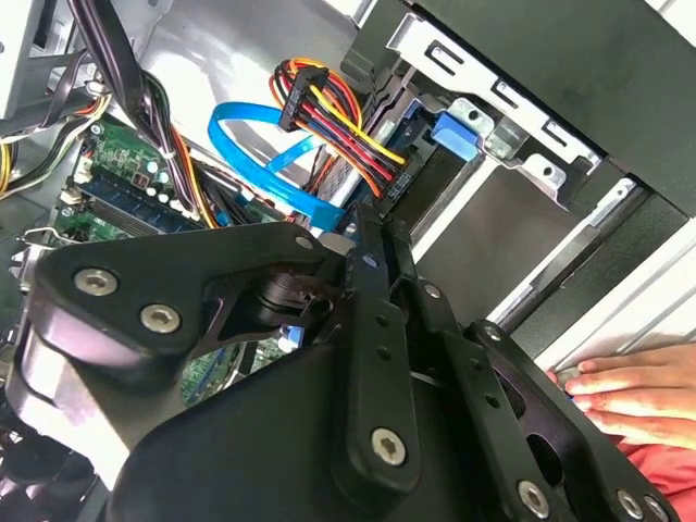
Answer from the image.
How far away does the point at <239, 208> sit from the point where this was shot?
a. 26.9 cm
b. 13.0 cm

a

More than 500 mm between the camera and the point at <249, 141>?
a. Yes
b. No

b

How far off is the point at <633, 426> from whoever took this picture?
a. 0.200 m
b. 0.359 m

b

